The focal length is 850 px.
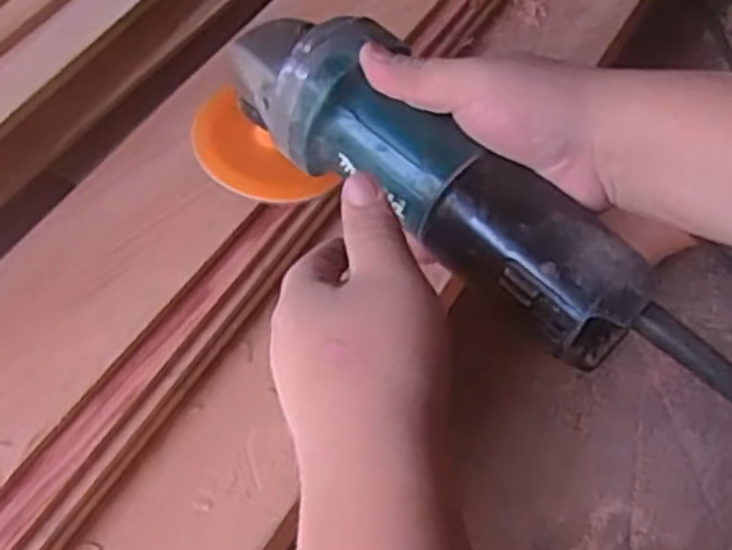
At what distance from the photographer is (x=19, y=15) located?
56.6cm

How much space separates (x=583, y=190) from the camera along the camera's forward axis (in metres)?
0.403

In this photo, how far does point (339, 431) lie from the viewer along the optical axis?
297 mm

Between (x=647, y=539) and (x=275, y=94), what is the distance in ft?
1.853

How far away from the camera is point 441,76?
0.396m

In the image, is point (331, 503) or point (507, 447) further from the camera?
point (507, 447)

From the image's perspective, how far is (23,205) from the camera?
1.882 feet

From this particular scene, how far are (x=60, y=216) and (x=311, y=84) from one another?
0.206 m

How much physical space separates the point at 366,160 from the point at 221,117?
0.120m

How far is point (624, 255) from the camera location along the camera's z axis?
15.11 inches

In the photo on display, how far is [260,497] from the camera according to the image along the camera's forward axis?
502mm

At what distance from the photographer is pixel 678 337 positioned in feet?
1.293

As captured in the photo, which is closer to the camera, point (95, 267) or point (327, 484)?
point (327, 484)

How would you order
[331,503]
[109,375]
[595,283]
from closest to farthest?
[331,503] → [595,283] → [109,375]

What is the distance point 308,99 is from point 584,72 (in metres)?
0.132

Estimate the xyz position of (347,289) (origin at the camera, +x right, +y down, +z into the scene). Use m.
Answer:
(-0.007, 0.005, 0.332)

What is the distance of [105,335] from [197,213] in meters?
0.092

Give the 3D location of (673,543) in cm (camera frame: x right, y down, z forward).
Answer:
(27.7, 24.3, 77.4)

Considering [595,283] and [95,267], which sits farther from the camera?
[95,267]

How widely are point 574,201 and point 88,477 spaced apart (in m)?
0.298

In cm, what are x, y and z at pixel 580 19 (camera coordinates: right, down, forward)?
(17.7, -21.1, 69.2)

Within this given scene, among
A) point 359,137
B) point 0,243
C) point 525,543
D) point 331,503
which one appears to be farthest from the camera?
point 525,543

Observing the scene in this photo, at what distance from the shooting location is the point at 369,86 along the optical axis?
1.359ft
